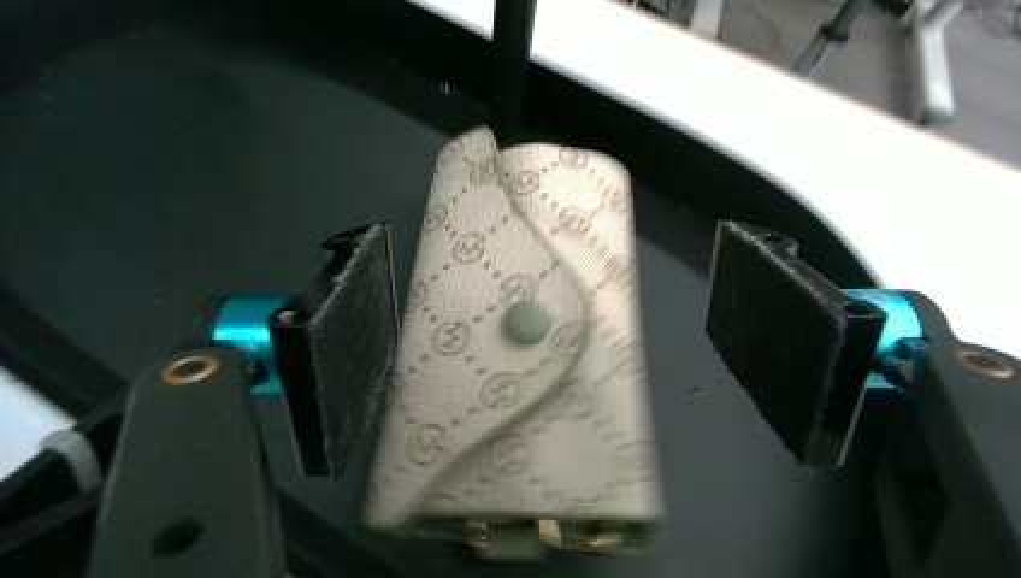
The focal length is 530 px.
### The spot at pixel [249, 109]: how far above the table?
It's 0.0 inches up.

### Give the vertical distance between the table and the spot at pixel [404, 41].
Its height is 0.7 inches.

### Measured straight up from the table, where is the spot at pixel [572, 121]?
Its height is 0.7 inches.

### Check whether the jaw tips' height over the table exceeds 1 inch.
Yes.

